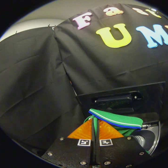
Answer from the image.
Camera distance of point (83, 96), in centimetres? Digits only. 33.9
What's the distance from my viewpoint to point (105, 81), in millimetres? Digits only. 660
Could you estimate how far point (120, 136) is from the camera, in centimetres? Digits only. 6.8
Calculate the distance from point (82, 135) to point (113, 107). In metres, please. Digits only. 0.219
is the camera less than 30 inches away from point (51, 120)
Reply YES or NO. YES.
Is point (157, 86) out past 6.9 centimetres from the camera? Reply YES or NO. YES.
